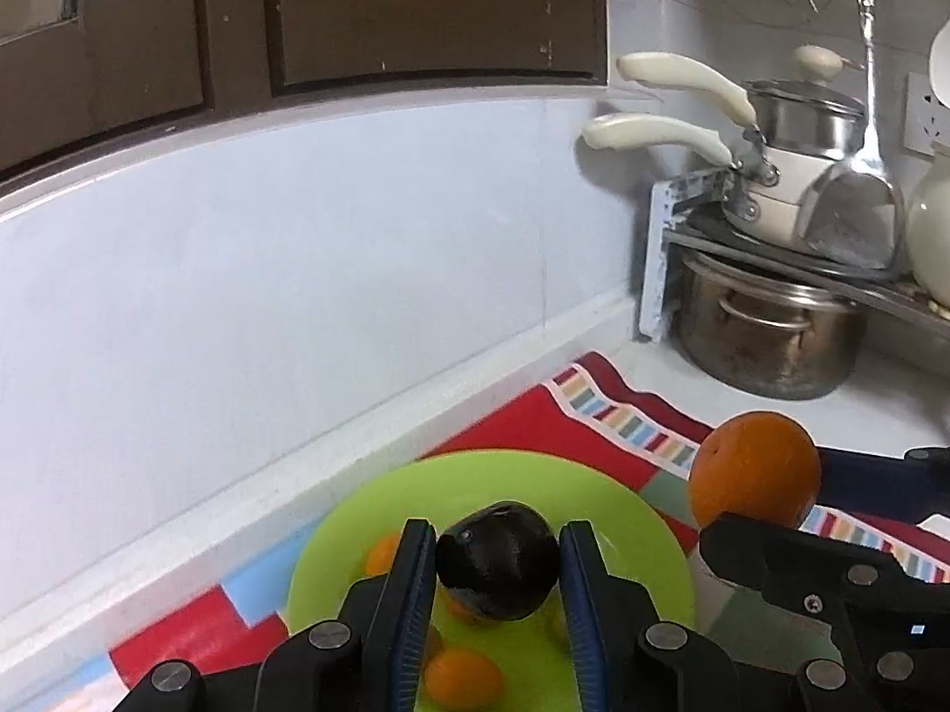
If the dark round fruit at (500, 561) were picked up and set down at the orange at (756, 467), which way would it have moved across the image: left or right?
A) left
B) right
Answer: B
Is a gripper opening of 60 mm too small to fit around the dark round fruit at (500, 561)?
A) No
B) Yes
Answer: A
